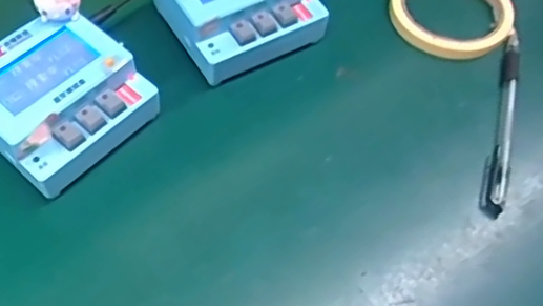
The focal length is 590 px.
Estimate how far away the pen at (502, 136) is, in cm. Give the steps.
Edge pixels: (516, 33), (490, 217)
True span across the line of sight ≈ 13.1 cm
Span in pixels = √((516 − 490)² + (217 − 33)²) = 186 px
Depth = focal length × true span ÷ span in pixels = 590 × 13.1 ÷ 186 = 41.6 cm
